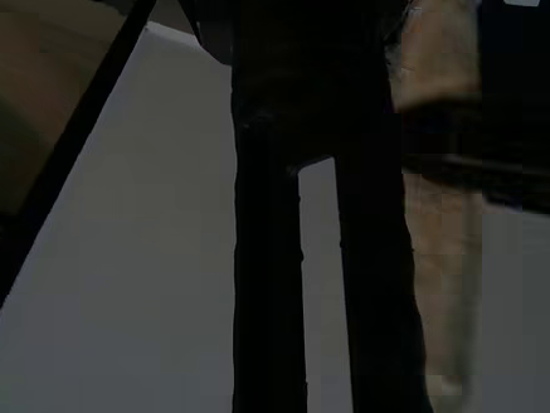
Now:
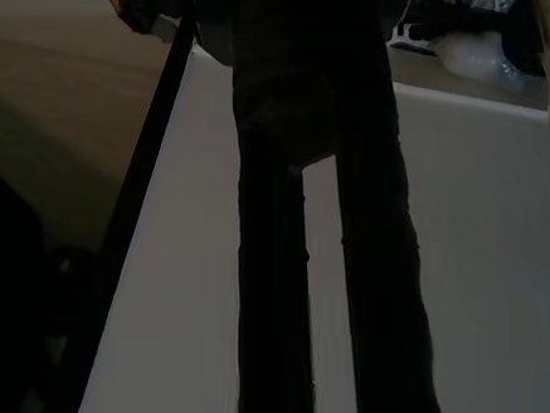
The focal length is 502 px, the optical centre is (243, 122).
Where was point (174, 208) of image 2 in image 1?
[102, 180]
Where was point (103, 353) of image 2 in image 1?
[5, 317]
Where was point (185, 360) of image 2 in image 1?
[89, 333]
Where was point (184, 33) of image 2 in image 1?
[141, 7]
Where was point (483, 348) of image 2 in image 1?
hidden
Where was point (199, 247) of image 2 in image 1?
[122, 222]
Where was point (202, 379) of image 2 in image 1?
[103, 353]
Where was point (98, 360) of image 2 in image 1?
out of view
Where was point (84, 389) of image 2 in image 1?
out of view
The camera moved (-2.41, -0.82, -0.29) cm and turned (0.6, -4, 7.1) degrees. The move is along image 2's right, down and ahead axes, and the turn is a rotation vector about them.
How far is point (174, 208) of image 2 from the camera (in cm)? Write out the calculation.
Match in image 1: (102, 180)
Lens distortion: small
With the camera's turn undone = (102, 180) rotated by (-0.6, 4, -7.1) degrees = (147, 199)
Shift in x = 147 - 174 = -27 px
Pixels from centre = 147 - 243 = -96 px
Depth = (focal length * move right - pixels from centre * move ahead) / shift = (502 * (-2.41) - (-96) * (-0.29)) / (-27) = (-1209.82 - 27.84) / (-27) = -1237.66 / (-27) = 45.8 cm
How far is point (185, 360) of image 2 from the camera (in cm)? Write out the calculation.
Match in image 1: (89, 333)
Lens distortion: small
With the camera's turn undone = (89, 333) rotated by (-0.6, 4, -7.1) degrees = (153, 351)
Shift in x = 153 - 185 = -32 px
Pixels from centre = 153 - 243 = -90 px
Depth = (focal length * move right - pixels from centre * move ahead) / shift = (502 * (-2.41) - (-90) * (-0.29)) / (-32) = (-1209.82 - 26.1) / (-32) = -1235.92 / (-32) = 38.6 cm
